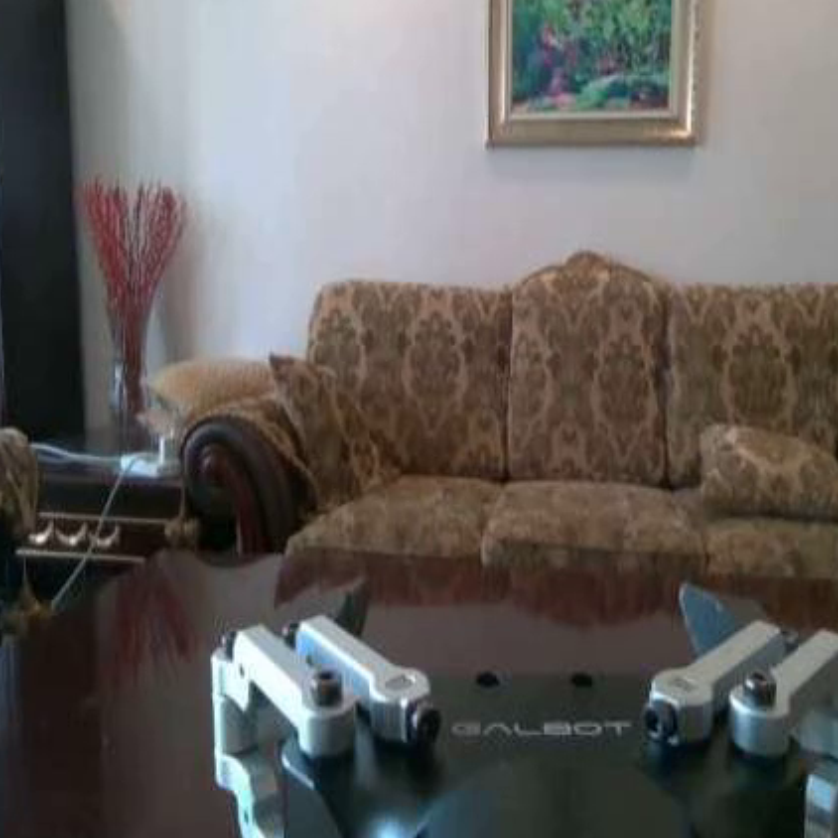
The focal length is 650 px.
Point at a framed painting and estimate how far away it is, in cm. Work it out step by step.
Pixel: (592, 24)
Endpoints: (489, 23), (701, 23)
Span in the image = 701 - 489 = 212 px
Actual span ≈ 81.5 cm
Depth = focal length × actual span / span in the image = 650 × 81.5 / 212 = 249.9 cm
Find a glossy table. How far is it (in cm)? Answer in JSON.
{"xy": [46, 698], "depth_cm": 85.4}
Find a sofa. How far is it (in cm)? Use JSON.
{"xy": [598, 418], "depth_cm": 224.7}
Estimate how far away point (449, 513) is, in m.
1.839
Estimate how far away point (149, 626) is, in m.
1.065
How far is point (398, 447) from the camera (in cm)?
230.8
